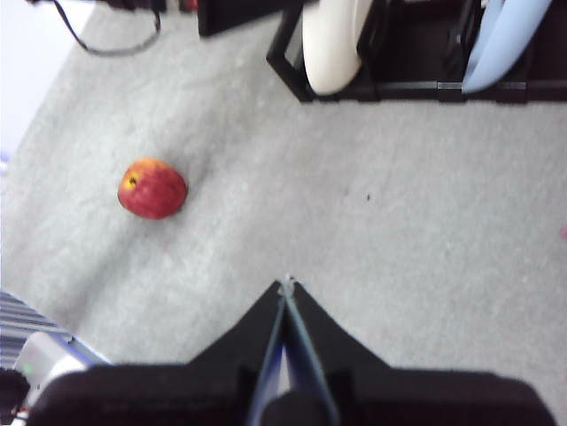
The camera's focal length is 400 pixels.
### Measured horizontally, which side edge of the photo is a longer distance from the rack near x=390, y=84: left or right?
left

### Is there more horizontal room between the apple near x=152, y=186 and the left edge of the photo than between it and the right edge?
no

